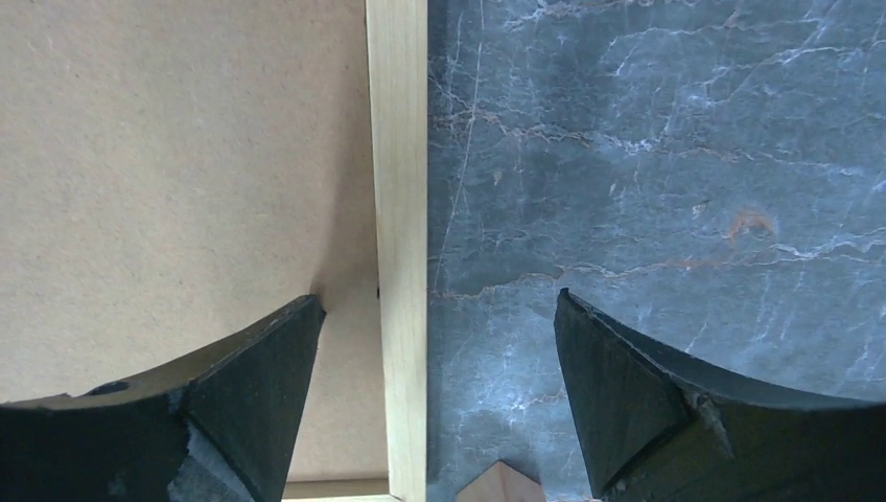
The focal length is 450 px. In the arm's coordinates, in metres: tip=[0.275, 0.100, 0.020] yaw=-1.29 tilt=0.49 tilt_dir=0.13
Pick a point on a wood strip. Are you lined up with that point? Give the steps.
Wood strip: at (398, 255)
Spot straight below the gripper: (433, 284)
Gap right in the image ≈ -0.012 m
Gap up in the image ≈ 0.017 m
Image right, in the arm's axes = (cos(yaw), sin(yaw)) = (cos(-1.29), sin(-1.29)) = (0.277, -0.961)
Image up, in the arm's axes = (-sin(yaw), cos(yaw)) = (0.961, 0.277)
Move = gap right × image right + gap up × image up = -0.012 × (0.277, -0.961) + 0.017 × (0.961, 0.277) = (0.013, 0.016) m
Goal = tip + move = (0.275, 0.100) + (0.013, 0.016) = (0.288, 0.116) m
Length of the move = √(0.013² + 0.016²) = 0.021 m
Lined up (within 0.02 m)? 0.021 ≥ 0.02, so no
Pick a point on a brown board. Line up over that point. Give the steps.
Brown board: at (189, 211)
Spot straight below the gripper: (433, 284)
Gap right in the image ≈ -0.076 m
Gap up in the image ≈ 0.031 m
Image right, in the arm's axes = (cos(yaw), sin(yaw)) = (cos(-1.29), sin(-1.29)) = (0.277, -0.961)
Image up, in the arm's axes = (-sin(yaw), cos(yaw)) = (0.961, 0.277)
Move = gap right × image right + gap up × image up = -0.076 × (0.277, -0.961) + 0.031 × (0.961, 0.277) = (0.009, 0.082) m
Goal = tip + move = (0.275, 0.100) + (0.009, 0.082) = (0.284, 0.182) m
Length of the move = √(0.009² + 0.082²) = 0.082 m
Lined up before the move (within 0.02 m)? 0.082 ≥ 0.02, so no
